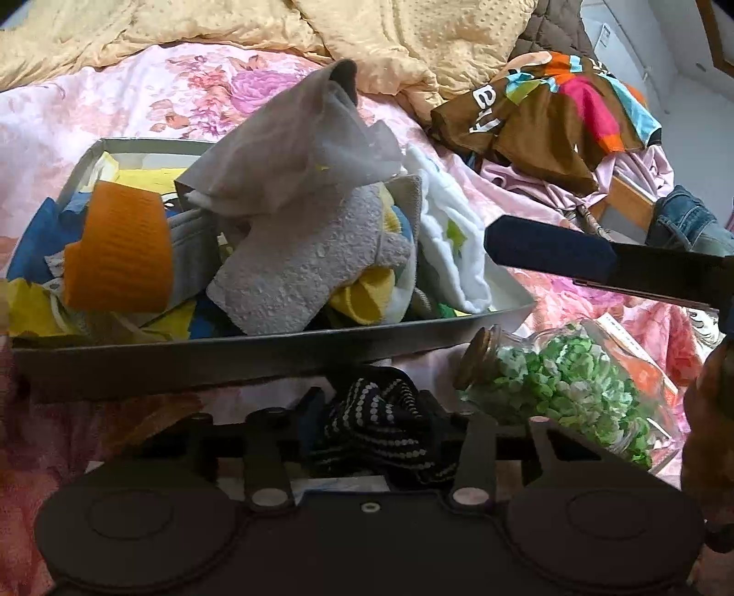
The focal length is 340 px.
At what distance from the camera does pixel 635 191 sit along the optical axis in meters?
0.472

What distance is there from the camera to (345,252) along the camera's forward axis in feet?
0.522

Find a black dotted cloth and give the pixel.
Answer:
(381, 427)

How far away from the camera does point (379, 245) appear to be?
0.524 ft

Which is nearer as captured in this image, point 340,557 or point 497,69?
point 340,557

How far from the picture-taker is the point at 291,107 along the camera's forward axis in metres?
0.117

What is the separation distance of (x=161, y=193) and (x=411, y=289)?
0.226 metres

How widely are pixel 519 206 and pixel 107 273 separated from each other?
21.17 inches

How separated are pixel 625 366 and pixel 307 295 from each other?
10.18 inches

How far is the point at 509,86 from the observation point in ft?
1.783

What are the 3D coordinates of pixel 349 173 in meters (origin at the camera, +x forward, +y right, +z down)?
(0.130, -0.009, -0.057)

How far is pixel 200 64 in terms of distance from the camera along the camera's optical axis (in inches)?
14.35

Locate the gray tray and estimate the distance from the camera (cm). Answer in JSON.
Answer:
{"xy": [275, 353], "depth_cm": 14.7}

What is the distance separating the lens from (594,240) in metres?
0.109

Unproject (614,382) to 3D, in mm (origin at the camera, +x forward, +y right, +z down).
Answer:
(204, 179, 49)

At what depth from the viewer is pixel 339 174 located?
129 mm

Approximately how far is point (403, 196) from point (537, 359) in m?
0.133

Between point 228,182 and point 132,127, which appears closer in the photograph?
point 228,182

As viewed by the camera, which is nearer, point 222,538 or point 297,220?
point 222,538
